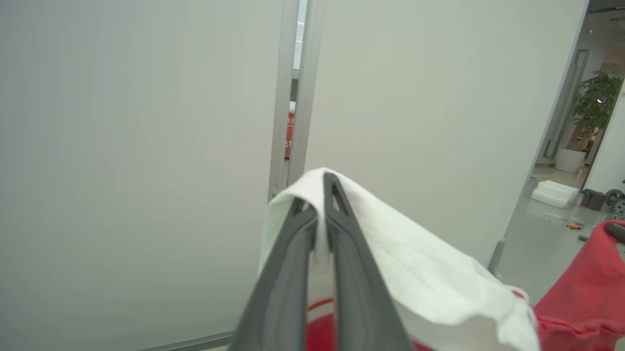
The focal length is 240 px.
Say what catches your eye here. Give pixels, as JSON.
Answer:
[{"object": "white sleeve", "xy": [414, 263]}]

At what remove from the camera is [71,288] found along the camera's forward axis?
464mm

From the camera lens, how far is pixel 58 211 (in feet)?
1.37

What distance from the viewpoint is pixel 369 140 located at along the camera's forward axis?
23.76 inches

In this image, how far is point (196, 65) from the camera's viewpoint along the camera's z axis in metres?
0.43

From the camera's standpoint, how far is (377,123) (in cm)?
59.9

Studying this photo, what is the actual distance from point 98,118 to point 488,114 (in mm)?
986

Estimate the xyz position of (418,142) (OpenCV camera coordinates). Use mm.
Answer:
(298, -74, 661)

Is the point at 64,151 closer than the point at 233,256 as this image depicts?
Yes

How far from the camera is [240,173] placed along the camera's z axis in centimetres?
52.1

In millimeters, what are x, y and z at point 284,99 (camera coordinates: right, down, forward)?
(-57, -149, 508)

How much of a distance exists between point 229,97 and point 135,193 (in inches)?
10.40

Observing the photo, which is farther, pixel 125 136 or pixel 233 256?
pixel 233 256

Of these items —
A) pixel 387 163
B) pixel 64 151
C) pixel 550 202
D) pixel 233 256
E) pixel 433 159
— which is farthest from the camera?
pixel 550 202

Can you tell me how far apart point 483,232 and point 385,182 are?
0.56 metres

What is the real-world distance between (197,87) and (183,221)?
28.1 cm

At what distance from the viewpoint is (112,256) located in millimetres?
476

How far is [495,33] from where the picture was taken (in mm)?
651
